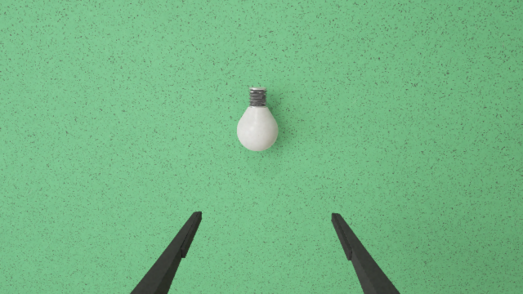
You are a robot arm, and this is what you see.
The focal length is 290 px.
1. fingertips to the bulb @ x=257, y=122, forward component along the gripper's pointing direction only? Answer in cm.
11.1
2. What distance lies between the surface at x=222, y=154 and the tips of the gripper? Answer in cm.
15.4
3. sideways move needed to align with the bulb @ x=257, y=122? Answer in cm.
left 0.8
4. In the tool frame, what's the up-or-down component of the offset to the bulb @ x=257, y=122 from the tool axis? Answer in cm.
up 2.8
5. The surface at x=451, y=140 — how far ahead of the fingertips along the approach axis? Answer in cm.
14.2
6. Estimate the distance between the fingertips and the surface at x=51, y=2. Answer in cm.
27.8
